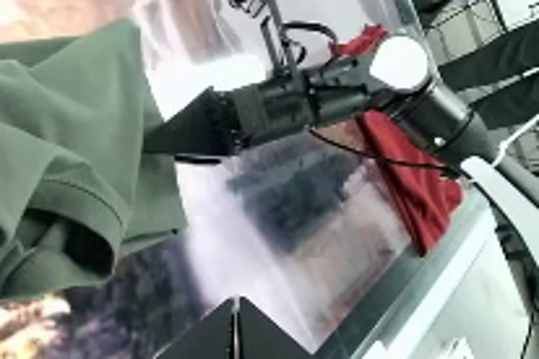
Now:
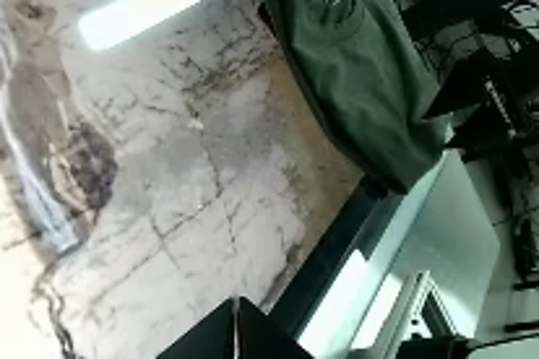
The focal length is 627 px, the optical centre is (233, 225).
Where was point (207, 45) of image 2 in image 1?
hidden
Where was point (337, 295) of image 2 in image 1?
[380, 343]
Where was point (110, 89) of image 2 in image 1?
hidden
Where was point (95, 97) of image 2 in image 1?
hidden
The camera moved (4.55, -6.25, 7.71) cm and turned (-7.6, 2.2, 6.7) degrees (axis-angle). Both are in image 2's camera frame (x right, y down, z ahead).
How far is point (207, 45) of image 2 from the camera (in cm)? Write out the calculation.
In image 1: hidden, so can't triangulate
Estimated depth ≈ 69.0 cm
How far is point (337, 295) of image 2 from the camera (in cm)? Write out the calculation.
In image 1: (380, 343)
Lens distortion: small
With the camera's turn undone = (380, 343) rotated by (7.6, -2.2, -6.7) degrees = (361, 242)
Disparity in y = 242 − 295 = -53 px
Pixels from centre = 242 − 225 = 17 px
Depth = (focal length × move down − pixels from centre × move ahead) ÷ disparity = (627 × (-6.25) − 17 × 7.71) ÷ (-53) = (-3918.75 − 131.07) ÷ (-53) = -4049.82 ÷ (-53) = 76.4 cm
